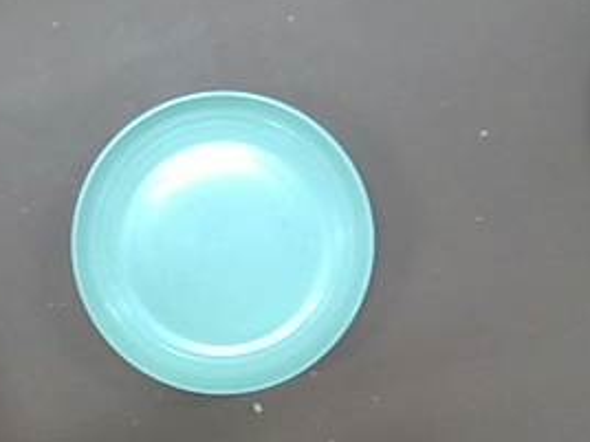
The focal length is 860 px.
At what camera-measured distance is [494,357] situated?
610 mm

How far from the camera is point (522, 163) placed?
0.608m

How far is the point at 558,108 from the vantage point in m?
0.610

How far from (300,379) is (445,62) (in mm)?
233

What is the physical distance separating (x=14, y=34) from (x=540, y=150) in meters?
0.360

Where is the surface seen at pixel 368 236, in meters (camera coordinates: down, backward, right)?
(0.012, -0.575, 0.047)

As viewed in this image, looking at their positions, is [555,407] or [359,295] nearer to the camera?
[359,295]

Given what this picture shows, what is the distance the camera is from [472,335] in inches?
23.94

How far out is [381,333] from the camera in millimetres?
602

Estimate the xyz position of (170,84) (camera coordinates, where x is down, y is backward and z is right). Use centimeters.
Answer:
(-9.0, -58.3, -8.4)

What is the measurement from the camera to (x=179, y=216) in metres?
0.578

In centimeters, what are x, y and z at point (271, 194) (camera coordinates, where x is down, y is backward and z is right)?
(-1.6, -58.4, -1.7)

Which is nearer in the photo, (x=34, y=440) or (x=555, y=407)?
(x=34, y=440)

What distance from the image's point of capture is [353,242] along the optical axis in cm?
58.1

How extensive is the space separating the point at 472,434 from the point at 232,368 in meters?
0.178

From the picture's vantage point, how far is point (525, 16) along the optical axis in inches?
23.86

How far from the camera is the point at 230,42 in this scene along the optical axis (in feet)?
1.923

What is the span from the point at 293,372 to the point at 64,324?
16.2 centimetres

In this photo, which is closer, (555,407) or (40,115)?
(40,115)

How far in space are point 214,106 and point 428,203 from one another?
0.159m

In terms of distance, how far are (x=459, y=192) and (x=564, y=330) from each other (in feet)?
0.403
